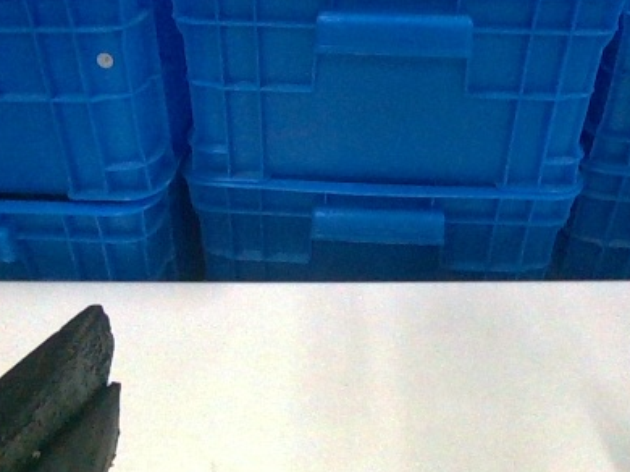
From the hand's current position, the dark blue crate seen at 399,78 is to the right.
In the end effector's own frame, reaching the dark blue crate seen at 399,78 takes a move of 45 mm to the right, 110 mm down and 351 mm forward.
